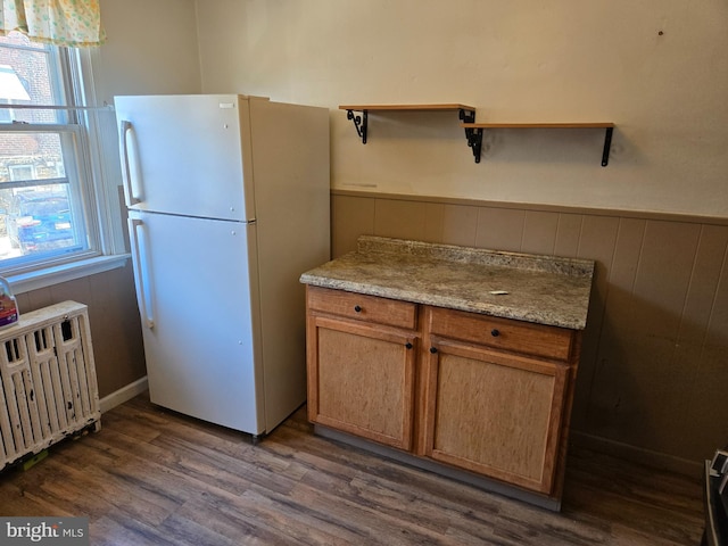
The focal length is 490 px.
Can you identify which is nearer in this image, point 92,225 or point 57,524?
point 57,524

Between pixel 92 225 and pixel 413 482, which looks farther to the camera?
pixel 92 225

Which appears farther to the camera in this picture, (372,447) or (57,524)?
(372,447)

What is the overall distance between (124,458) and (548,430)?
1.85 metres

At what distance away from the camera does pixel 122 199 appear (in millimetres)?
2543

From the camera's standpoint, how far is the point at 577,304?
180cm

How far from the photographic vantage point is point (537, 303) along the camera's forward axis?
1.80 m

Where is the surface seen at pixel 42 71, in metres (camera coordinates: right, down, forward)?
(-1.44, -0.91, 2.19)

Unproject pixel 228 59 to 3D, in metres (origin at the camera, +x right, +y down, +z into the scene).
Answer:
(-0.77, -1.21, 2.77)

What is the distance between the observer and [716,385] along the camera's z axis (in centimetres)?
204

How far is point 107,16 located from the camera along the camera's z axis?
235 cm

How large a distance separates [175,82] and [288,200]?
113 cm

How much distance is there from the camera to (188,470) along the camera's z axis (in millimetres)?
2160

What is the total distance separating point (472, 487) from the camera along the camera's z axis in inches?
81.9

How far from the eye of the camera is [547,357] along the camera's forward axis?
1.76 metres

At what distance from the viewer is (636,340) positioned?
2139 millimetres

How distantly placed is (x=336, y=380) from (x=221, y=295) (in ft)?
2.14

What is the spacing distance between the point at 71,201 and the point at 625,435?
9.42 feet

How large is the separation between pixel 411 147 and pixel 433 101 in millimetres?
234

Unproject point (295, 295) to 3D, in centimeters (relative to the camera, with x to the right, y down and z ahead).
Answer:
(-34, 11, 244)

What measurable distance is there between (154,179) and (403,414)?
1.53m
